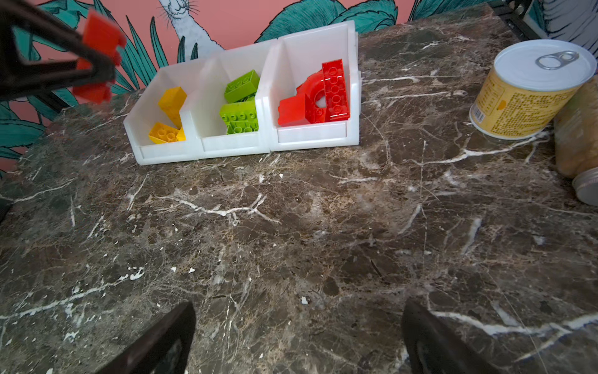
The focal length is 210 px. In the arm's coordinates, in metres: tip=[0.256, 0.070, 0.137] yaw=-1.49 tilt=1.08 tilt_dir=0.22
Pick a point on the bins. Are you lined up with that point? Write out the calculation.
Bins: pixel (310, 136)
Spot straight below the gripper: (330, 330)
Error right in the picture ≈ -0.004 m
Error up in the picture ≈ 0.200 m
Picture right, in the arm's axes = (cos(yaw), sin(yaw)) = (cos(-1.49), sin(-1.49)) = (0.081, -0.997)
Picture up, in the arm's axes = (-sin(yaw), cos(yaw)) = (0.997, 0.081)
Move = error right × picture right + error up × picture up = -0.004 × (0.081, -0.997) + 0.200 × (0.997, 0.081) = (0.199, 0.020) m
Goal = tip + move = (0.256, 0.070) + (0.199, 0.020) = (0.455, 0.090) m
Distance to move = √(0.199² + 0.020²) = 0.200 m
Lined up (within 0.02 m)? 0.200 ≥ 0.02, so no
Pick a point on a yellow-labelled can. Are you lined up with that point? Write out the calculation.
Yellow-labelled can: pixel (527, 93)
Spot straight below the gripper: (330, 330)
Error right in the picture ≈ 0.214 m
Error up in the picture ≈ 0.179 m
Picture right, in the arm's axes = (cos(yaw), sin(yaw)) = (cos(-1.49), sin(-1.49)) = (0.081, -0.997)
Picture up, in the arm's axes = (-sin(yaw), cos(yaw)) = (0.997, 0.081)
Move = error right × picture right + error up × picture up = 0.214 × (0.081, -0.997) + 0.179 × (0.997, 0.081) = (0.196, -0.199) m
Goal = tip + move = (0.256, 0.070) + (0.196, -0.199) = (0.452, -0.129) m
Distance to move = √(0.196² + (-0.199)²) = 0.279 m
Lined up (within 0.02 m)? 0.279 ≥ 0.02, so no
